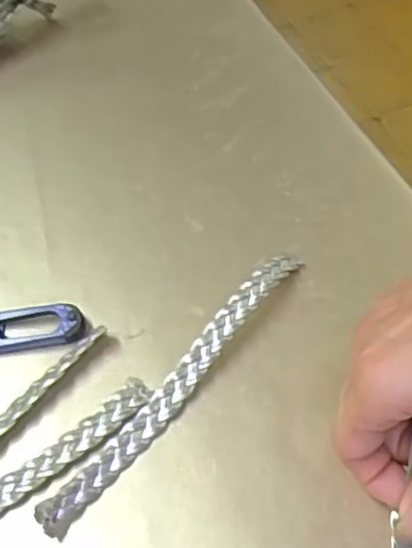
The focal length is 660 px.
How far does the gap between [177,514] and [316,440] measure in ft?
0.218

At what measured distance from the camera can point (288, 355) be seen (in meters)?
0.313

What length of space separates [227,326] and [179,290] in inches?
1.46

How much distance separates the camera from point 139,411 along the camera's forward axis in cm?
29.7

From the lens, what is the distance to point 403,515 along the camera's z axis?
25.4cm

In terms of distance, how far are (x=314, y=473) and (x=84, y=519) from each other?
0.097m

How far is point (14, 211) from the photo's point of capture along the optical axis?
366mm

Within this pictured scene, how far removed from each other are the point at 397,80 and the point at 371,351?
4.575 feet

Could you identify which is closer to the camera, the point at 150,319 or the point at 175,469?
the point at 175,469

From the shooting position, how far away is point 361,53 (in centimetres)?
153.1

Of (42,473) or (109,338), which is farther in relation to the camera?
(109,338)

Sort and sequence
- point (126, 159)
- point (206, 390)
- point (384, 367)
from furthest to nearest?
point (126, 159) > point (206, 390) > point (384, 367)

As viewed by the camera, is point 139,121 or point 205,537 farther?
point 139,121

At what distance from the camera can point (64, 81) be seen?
1.386 ft

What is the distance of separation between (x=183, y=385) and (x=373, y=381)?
0.097m

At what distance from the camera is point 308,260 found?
1.116ft

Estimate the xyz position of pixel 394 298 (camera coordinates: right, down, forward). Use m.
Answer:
(0.075, 0.010, 0.260)

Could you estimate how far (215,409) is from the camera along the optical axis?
299mm

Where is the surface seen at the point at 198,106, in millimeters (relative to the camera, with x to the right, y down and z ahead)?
(-5, -105, 411)

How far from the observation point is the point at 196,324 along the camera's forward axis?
12.79 inches

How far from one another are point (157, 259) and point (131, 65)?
0.155 meters

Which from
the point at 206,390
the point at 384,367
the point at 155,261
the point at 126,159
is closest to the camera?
the point at 384,367

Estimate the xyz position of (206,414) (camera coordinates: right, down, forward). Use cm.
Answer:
(0.0, 6.3, 29.7)
